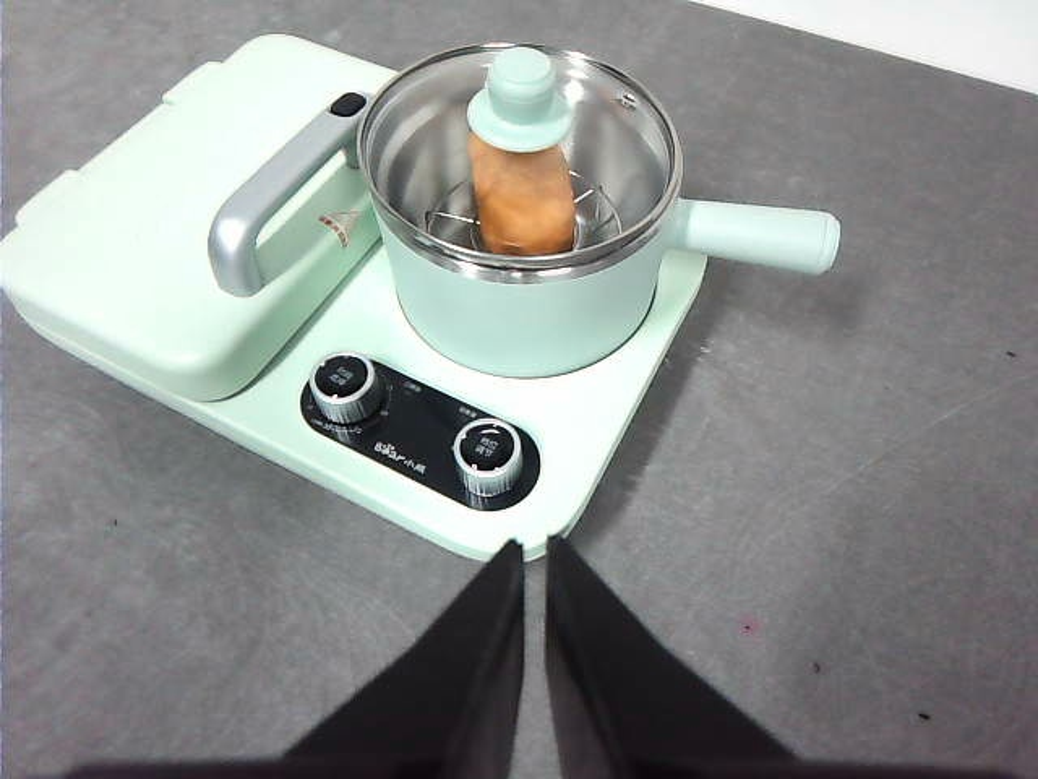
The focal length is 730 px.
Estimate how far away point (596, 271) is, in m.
0.33
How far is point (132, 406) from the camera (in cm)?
44.8
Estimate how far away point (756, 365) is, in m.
0.47
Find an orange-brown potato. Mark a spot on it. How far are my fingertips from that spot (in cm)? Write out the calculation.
Where the fingertips would meet: at (537, 562), depth ≈ 12.3 cm
Orange-brown potato: at (524, 190), depth ≈ 35.5 cm
Ahead = object depth − fingertip depth = 35.5 − 12.3 = 23.2 cm
Right of the fingertips ≈ -0.4 cm
Down from the fingertips ≈ -12.5 cm
Straight-line distance = √(ahead² + right² + down²) = √(23.2² + (-0.4)² + (-12.5)²) = 26.4 cm
